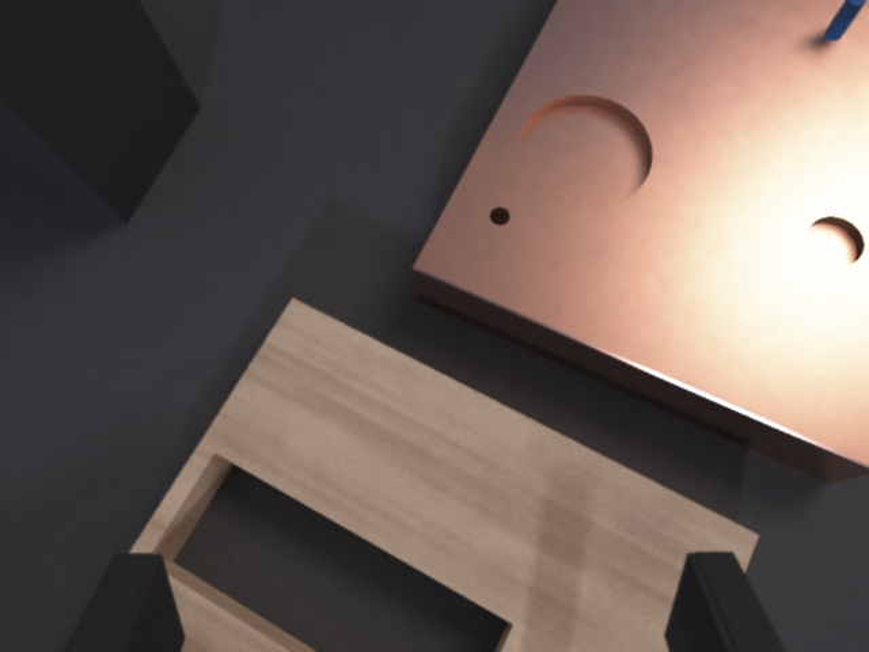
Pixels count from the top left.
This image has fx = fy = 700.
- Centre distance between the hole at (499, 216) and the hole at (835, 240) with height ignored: 3.4 inches
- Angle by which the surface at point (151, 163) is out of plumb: 0°
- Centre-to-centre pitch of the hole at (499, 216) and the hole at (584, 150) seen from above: 1.2 inches
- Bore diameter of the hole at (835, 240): 0.6 inches
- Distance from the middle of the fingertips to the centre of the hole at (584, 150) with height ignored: 4.7 inches
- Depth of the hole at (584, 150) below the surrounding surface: 0.2 inches
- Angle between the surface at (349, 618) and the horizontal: 0°
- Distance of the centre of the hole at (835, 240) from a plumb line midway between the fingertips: 5.2 inches
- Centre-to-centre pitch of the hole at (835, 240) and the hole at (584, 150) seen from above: 2.7 inches
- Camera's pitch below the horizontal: 70°
